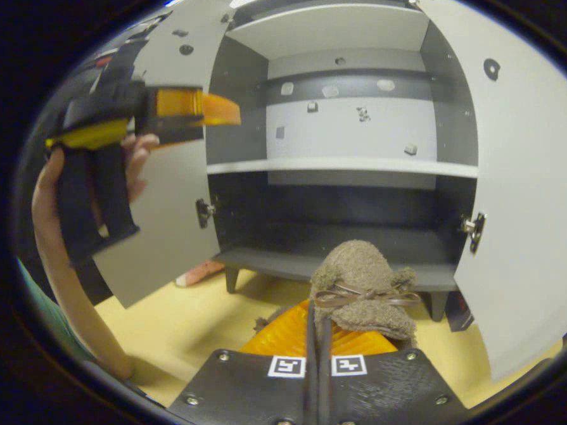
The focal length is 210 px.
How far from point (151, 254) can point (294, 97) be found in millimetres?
573

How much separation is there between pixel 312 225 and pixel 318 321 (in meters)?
0.458

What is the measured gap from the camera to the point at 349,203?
0.547 meters

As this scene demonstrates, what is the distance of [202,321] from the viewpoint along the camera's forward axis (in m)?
0.347

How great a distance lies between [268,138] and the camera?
59.4 centimetres

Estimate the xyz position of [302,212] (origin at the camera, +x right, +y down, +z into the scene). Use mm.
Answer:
(58, 0, 619)

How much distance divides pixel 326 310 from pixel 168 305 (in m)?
0.461

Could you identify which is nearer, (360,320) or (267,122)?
(360,320)

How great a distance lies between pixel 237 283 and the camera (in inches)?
19.20

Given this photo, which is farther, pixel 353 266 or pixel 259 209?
pixel 259 209

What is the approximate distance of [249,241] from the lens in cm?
47.8

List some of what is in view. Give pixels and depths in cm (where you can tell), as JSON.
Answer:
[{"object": "cabinet", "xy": [342, 166], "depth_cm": 27.9}, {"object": "brown shoe", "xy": [362, 289]}]

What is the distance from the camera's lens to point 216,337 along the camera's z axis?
30.4 cm

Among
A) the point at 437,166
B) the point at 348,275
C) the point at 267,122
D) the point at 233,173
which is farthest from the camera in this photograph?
the point at 267,122

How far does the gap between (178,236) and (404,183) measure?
543 millimetres

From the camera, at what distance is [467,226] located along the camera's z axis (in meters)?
0.196

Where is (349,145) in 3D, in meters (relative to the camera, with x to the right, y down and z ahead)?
(0.171, -0.207, 0.497)

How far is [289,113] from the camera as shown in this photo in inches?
21.32
